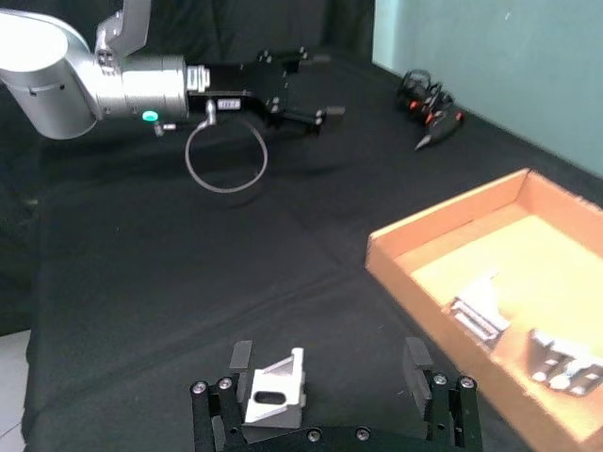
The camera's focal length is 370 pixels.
| farther one between the surface at [379, 215] and the surface at [211, 293] | the surface at [379, 215] |
| measured depth of the surface at [454, 38] | 880 millimeters |
| the surface at [430, 28]/the surface at [35, 266] closer to camera | the surface at [35, 266] |
| the surface at [322, 22] depth (from camera) | 863 millimeters |
